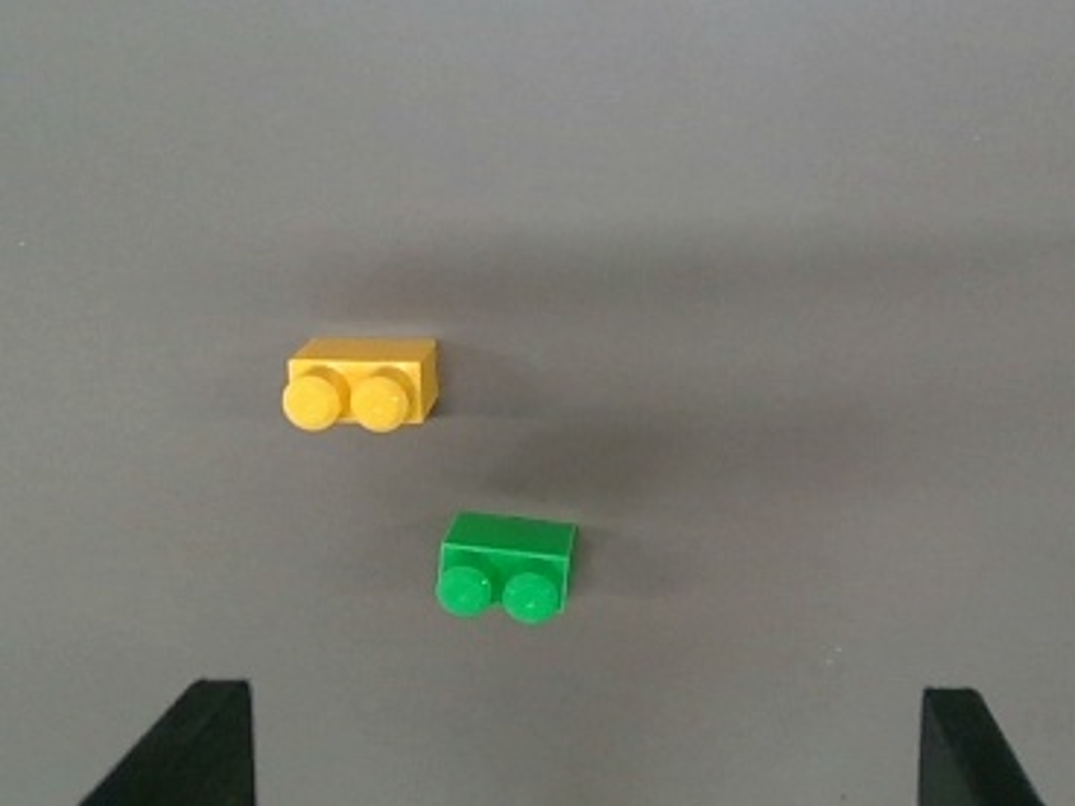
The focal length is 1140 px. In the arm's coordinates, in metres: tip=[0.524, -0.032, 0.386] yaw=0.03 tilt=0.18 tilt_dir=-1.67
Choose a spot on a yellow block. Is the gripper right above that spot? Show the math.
Yellow block: at (378, 384)
Going straight down, the gripper lands at: (659, 197)
Gap right in the picture: about -0.129 m
Gap up in the picture: about -0.074 m
Picture right, in the arm's axes = (cos(yaw), sin(yaw)) = (cos(0.03), sin(0.03)) = (1.000, 0.030)
Picture up, in the arm's axes = (-sin(yaw), cos(yaw)) = (-0.030, 1.000)
Move = gap right * picture right + gap up * picture up = -0.129 * (1.000, 0.030) + (-0.074) * (-0.030, 1.000) = (-0.127, -0.078) m
Target = tip + move = (0.524, -0.032) + (-0.127, -0.078) = (0.397, -0.110) m
Length of the move = sqrt((-0.127)^2 + (-0.078)^2) = 0.149 m
Lined up (within 0.02 m)? 0.149 >= 0.02, so no
